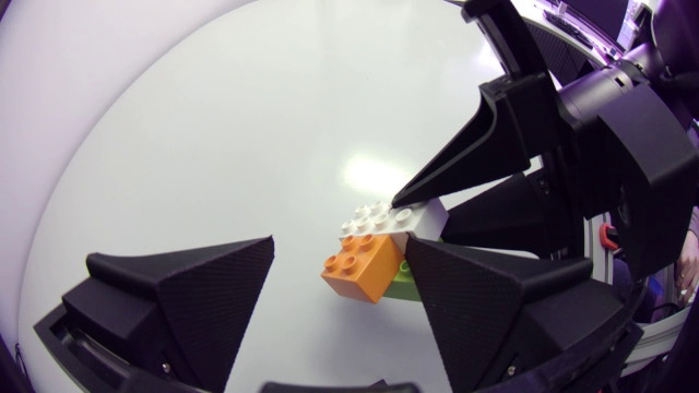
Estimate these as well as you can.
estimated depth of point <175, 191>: 10 inches
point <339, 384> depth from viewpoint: 6 inches
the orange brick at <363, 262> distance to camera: 4 inches
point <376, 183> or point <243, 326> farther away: Point <376, 183>
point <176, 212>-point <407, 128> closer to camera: Point <176, 212>
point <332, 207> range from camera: 9 inches
